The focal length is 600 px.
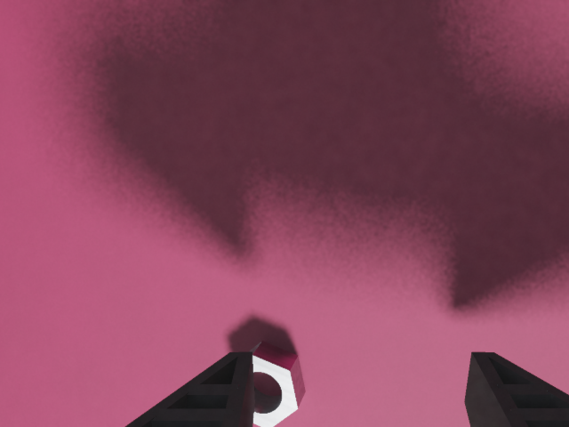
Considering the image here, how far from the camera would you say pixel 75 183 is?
0.490 ft

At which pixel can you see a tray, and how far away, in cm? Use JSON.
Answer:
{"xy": [310, 204], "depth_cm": 13.5}

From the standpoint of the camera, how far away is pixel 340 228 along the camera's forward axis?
13.5 cm

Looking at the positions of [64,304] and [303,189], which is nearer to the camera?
[303,189]

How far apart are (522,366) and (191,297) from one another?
0.078 meters

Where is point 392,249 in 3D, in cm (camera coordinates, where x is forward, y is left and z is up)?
(13.2, -2.4, -0.8)

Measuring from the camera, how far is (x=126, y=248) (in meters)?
0.149

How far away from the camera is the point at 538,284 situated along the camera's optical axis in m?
0.126

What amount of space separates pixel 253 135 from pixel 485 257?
57 millimetres

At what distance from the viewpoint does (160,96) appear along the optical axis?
13.9 centimetres

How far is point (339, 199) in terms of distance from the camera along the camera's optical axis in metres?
0.133

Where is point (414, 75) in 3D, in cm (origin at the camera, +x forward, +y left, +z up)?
(12.4, -2.7, 2.9)

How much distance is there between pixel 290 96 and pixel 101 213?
0.055 meters

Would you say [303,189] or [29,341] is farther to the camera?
[29,341]

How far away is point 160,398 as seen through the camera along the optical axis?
15.5 centimetres

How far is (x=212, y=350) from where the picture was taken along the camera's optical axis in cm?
14.9

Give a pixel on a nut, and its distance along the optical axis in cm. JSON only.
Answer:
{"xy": [287, 379], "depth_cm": 13.6}
